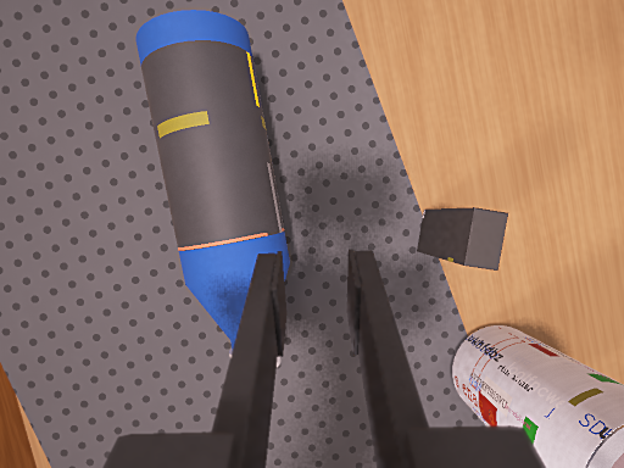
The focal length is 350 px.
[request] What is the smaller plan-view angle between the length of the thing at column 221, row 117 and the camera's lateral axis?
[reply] 80°
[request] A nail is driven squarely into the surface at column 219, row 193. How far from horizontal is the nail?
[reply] 83°
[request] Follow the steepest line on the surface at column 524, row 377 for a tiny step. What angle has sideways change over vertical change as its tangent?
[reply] 0°
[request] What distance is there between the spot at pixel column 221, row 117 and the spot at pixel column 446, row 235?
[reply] 14.4 cm
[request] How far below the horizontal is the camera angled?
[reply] 86°
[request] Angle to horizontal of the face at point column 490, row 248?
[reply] 0°
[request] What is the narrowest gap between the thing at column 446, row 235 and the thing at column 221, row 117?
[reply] 9.1 cm
